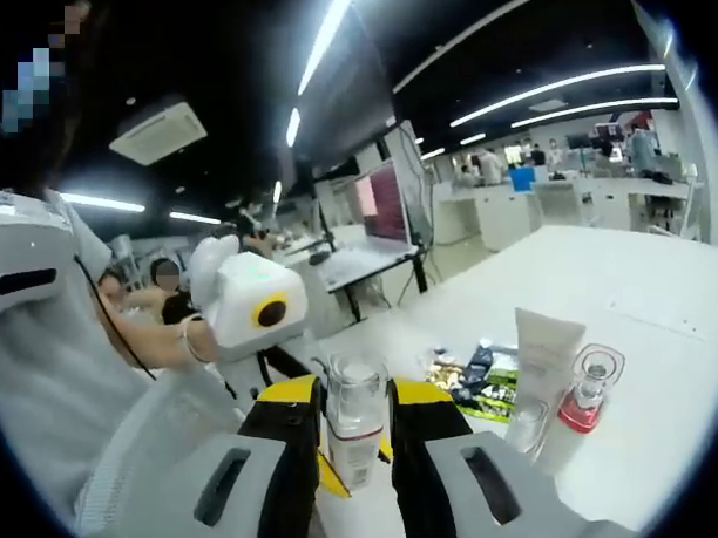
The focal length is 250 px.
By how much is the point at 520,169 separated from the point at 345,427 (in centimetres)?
301.4

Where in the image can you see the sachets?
(483, 380)

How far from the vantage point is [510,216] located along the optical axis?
233.7cm

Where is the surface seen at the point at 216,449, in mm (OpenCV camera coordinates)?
(-39, 50, 46)

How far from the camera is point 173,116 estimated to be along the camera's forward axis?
1568 millimetres

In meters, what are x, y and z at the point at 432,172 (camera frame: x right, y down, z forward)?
(1.517, -1.988, 4.731)

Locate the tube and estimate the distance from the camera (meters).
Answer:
(546,356), 0.134 meters

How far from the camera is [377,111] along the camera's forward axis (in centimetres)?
45.5

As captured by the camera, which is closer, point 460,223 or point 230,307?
point 230,307

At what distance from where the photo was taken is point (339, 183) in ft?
16.110

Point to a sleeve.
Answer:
(90, 374)

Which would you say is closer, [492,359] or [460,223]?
[492,359]

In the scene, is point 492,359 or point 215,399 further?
point 492,359

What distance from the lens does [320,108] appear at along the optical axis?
0.672 m

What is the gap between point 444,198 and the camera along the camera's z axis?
3421mm

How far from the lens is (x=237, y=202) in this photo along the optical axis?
4.057m

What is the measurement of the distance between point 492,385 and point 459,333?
16.4 centimetres

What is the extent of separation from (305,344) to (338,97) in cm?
63.3

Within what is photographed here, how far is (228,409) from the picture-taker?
0.861ft

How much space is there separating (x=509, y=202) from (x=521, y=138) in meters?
2.895
